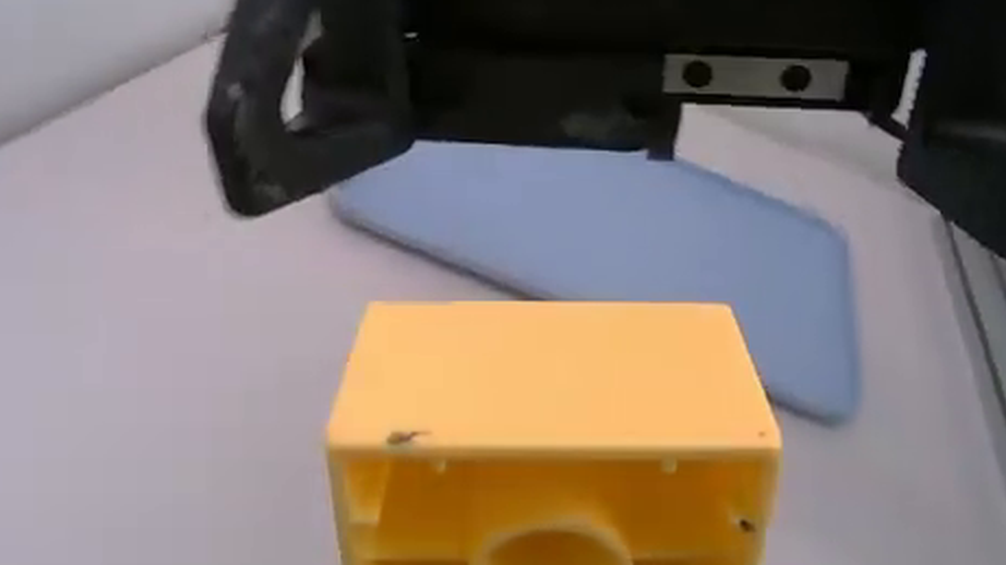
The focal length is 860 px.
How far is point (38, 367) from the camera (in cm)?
39.8
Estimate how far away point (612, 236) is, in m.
0.64
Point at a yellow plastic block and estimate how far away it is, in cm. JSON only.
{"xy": [553, 467], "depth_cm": 6.0}
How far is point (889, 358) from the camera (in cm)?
64.3
